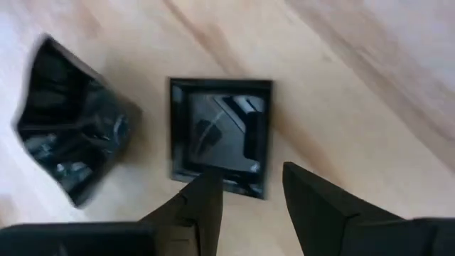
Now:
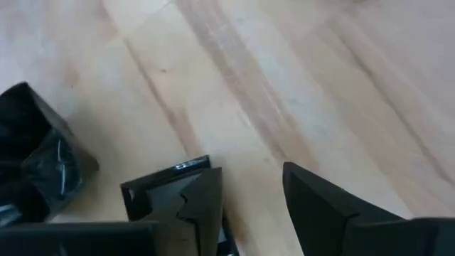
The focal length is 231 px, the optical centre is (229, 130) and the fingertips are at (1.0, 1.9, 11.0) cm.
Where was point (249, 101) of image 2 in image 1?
out of view
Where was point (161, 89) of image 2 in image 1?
[186, 11]
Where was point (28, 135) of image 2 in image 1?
[76, 90]
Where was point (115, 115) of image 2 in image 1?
[145, 53]
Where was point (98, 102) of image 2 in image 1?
[125, 44]
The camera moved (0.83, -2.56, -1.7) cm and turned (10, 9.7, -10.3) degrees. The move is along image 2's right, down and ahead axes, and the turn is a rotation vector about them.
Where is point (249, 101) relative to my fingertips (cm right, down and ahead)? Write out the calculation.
In image 1: out of view, so can't triangulate
Depth by eye: about 14.3 cm
Right of the camera = (x - centre x) * depth / focal length = (249 - 229) * 14.3 / 231 = 1.2 cm
Down from the camera = (y - centre y) * depth / focal length = (101 - 130) * 14.3 / 231 = -1.8 cm
From the fingertips = (right, down, depth) - fingertips = (1.2, -1.8, 14.3) - (1.0, 1.9, 11.0) = (0.2, -3.7, 3.3) cm
Would closing now pinch that exact spot? no
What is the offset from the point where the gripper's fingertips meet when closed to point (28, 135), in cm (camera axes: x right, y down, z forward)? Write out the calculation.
In image 1: (76, 90)
Lens distortion: small
With the camera's turn undone = (76, 90) rotated by (-10, -9.7, 10.3) degrees = (25, 95)
Parallax in y = 95 - 135 = -40 px
Pixels from centre = 95 - 130 = -35 px
Depth = (focal length * move down - pixels from centre * move ahead) / parallax = (231 * (-2.56) - (-35) * (-1.7)) / (-40) = (-591.36 - 59.5) / (-40) = -650.86 / (-40) = 16.3 cm
Right of the camera: about -14.4 cm
Down from the camera: about 0.4 cm
From the fingertips = (right, down, depth) - fingertips = (-14.4, 0.4, 16.3) - (1.0, 1.9, 11.0) = (-15.4, -1.5, 5.3) cm
Would closing now pinch that exact spot? no
